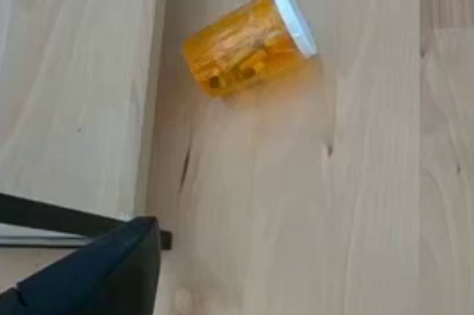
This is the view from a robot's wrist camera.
The actual length of the yellowish pill bottle at (254, 44) is close to 3 in.
